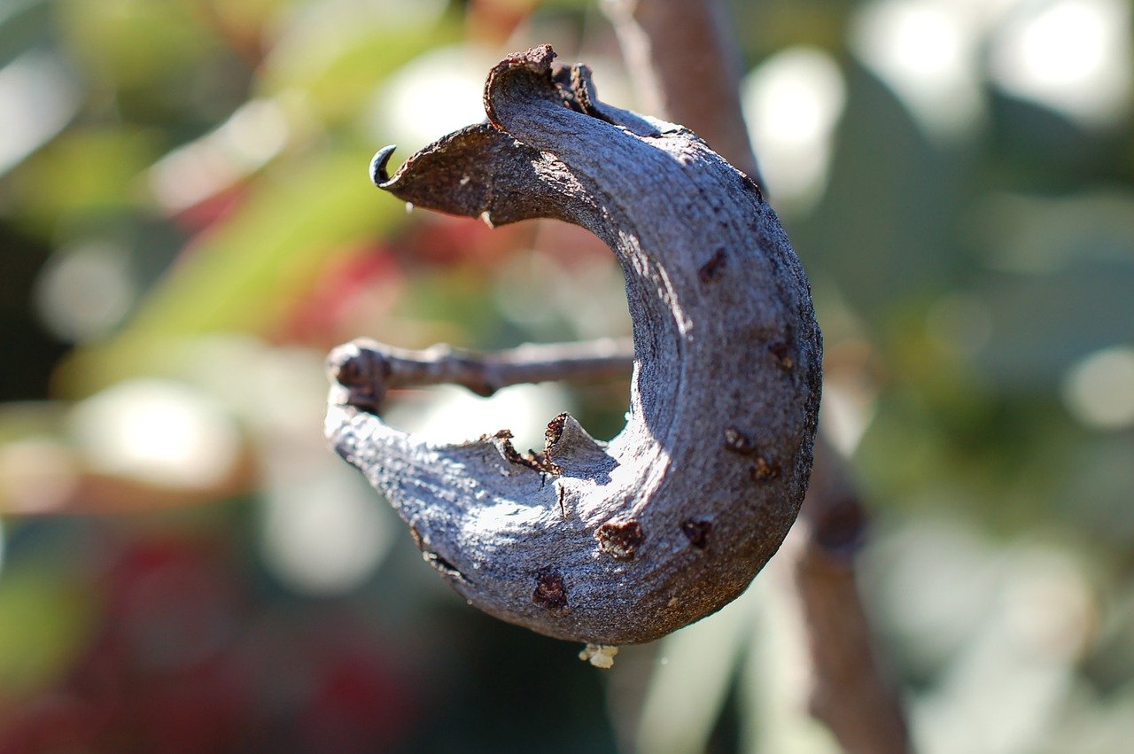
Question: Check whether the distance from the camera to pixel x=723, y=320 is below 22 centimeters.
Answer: Yep.

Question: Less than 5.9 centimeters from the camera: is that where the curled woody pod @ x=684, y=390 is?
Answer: Nope.

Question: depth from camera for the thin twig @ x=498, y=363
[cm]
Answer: 16.1 centimeters.

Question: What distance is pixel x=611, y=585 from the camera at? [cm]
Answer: 12.0 centimeters.

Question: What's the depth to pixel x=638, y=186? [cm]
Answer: 11.8 centimeters.

